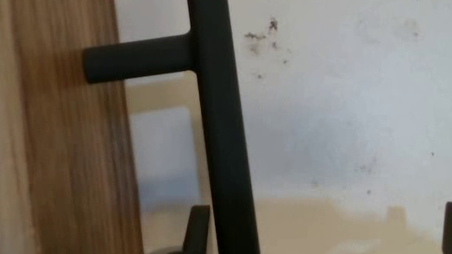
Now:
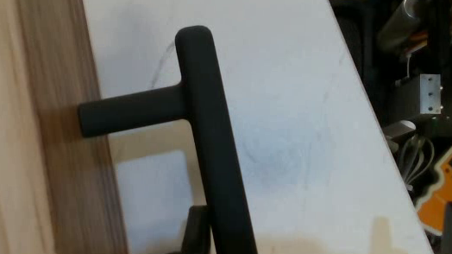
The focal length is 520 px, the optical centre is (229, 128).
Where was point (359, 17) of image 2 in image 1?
out of view
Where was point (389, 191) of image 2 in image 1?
out of view
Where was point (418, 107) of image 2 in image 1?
out of view
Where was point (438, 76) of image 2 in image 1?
out of view
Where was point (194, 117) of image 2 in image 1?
moved
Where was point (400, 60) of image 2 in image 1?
out of view
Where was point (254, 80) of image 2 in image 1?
out of view
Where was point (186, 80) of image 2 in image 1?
moved
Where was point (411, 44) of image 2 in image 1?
out of view
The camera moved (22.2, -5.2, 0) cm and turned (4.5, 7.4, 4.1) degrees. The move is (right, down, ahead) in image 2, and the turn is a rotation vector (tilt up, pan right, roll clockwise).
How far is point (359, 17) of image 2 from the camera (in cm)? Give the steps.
Match in image 1: out of view, so can't triangulate
Depth by eye ≈ 71.8 cm
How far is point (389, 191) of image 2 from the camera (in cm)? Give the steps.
Match in image 1: out of view, so can't triangulate
Depth by eye ≈ 26.1 cm
